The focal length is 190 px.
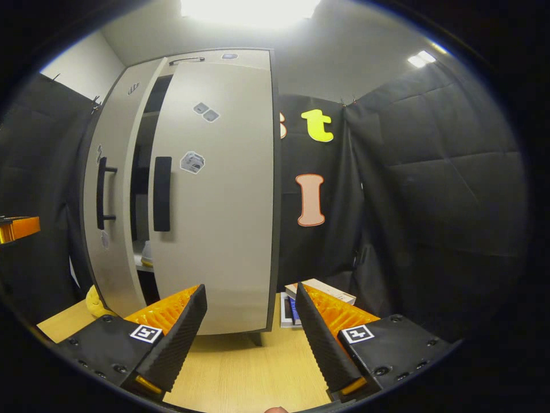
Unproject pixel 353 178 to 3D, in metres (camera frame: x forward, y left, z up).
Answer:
(1.030, -0.477, 0.194)

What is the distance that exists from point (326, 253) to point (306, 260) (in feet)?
0.430

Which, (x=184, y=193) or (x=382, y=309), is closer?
(x=184, y=193)

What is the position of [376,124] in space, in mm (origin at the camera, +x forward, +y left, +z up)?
(763, -548, 485)

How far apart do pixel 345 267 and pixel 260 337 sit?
0.763 metres

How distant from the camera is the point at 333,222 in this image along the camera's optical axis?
1.052 metres

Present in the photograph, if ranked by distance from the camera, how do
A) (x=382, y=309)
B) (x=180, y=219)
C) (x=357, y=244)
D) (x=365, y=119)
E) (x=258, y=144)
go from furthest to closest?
(x=357, y=244) > (x=365, y=119) > (x=382, y=309) > (x=258, y=144) > (x=180, y=219)

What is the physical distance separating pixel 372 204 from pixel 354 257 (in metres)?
0.386

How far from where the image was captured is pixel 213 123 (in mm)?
267

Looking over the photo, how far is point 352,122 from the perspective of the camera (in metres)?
0.997

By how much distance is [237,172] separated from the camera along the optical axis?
292mm

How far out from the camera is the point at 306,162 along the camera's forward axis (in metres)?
1.030

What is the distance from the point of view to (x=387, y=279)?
2.461ft

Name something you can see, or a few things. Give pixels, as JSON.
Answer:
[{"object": "cabinet", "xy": [228, 57]}, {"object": "shoe", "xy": [146, 254]}]

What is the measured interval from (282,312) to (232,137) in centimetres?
72.6

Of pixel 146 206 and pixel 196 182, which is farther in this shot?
pixel 146 206

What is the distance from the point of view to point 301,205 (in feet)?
3.346

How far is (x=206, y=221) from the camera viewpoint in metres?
0.269
